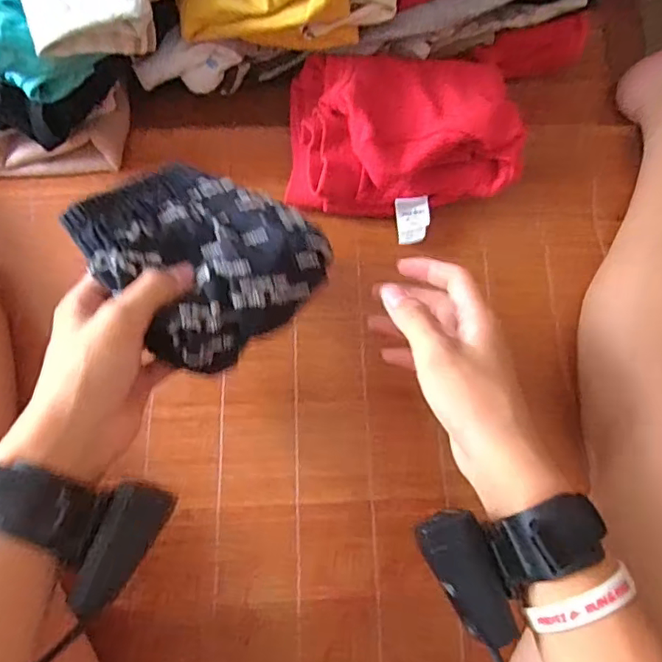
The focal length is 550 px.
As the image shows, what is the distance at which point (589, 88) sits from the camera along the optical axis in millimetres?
608

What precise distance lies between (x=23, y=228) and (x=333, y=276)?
30.2 cm

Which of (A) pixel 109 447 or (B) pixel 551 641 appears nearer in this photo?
(B) pixel 551 641

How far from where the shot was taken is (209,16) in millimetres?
438

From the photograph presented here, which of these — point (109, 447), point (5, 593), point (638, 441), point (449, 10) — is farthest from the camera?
point (449, 10)

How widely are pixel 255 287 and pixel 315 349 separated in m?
0.144

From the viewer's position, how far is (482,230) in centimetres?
52.6

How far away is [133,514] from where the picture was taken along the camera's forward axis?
30.0 centimetres

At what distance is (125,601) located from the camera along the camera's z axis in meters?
0.393

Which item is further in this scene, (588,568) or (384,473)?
(384,473)

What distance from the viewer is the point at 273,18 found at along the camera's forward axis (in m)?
0.432

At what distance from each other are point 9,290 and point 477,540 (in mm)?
480

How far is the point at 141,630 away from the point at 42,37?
0.436 meters

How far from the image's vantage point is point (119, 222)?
34.9 cm

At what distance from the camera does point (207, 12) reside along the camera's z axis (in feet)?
1.434

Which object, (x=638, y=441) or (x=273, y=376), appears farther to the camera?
(x=273, y=376)

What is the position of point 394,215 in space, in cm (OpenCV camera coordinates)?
(6.0, -10.9, 51.6)

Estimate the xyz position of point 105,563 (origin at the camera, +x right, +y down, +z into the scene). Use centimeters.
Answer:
(-12.0, 12.4, 29.1)

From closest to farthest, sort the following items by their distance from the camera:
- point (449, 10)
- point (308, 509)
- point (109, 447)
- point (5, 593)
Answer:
point (5, 593) < point (109, 447) < point (308, 509) < point (449, 10)

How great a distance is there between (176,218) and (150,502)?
184 millimetres

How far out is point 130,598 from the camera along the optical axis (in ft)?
1.293

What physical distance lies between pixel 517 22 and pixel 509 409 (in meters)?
0.408

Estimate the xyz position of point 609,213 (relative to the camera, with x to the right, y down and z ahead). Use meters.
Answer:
(0.282, -0.119, 0.555)
